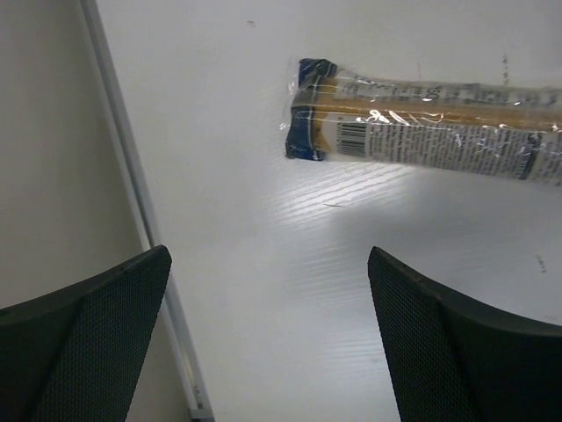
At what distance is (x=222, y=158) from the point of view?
31.0 cm

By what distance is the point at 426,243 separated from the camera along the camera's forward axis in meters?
0.25

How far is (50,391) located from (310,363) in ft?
0.82

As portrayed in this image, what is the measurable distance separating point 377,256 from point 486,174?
0.425ft

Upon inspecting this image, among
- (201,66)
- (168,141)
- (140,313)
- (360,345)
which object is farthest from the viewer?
(168,141)

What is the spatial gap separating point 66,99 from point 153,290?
34.5 centimetres

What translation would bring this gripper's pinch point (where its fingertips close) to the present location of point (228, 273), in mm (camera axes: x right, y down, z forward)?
(-42, 38, 169)

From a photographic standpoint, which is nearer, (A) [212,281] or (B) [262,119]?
(B) [262,119]

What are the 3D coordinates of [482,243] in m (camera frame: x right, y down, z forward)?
(0.141, 0.020, 0.239)

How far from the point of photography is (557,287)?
0.23m

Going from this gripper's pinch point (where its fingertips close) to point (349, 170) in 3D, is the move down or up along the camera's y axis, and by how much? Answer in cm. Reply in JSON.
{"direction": "up", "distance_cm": 5.0}

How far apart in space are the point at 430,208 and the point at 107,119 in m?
0.33

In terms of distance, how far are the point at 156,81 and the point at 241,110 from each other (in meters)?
0.10

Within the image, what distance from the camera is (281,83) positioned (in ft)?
0.93

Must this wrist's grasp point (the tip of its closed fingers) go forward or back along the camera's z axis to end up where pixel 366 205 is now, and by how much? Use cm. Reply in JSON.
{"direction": "forward", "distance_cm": 11.7}

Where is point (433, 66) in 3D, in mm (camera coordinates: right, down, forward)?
(107, -104, 241)

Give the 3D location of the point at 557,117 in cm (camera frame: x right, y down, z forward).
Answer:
(15.1, -5.3, 18.7)

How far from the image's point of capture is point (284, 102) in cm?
28.4

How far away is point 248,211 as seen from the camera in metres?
0.30

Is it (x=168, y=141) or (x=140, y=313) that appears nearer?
(x=140, y=313)

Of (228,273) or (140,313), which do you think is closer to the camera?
(140,313)

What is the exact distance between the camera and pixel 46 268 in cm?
31.0

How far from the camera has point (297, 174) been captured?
0.28m

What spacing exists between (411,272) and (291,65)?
22.1 centimetres

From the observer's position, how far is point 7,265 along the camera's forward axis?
0.28 metres

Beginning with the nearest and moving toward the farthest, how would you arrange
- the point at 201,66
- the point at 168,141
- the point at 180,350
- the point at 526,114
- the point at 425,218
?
the point at 526,114, the point at 425,218, the point at 201,66, the point at 168,141, the point at 180,350

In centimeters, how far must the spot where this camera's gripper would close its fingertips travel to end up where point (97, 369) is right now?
7.6
